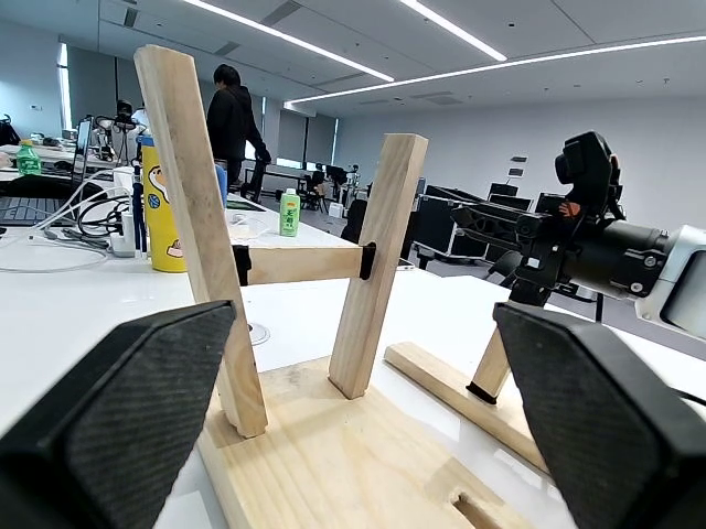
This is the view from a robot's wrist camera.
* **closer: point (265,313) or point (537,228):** point (537,228)
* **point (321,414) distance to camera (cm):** 24.7
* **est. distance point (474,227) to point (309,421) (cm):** 20.7
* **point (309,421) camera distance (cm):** 23.8
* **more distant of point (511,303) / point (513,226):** point (513,226)
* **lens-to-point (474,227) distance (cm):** 28.9
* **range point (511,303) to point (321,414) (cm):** 19.4
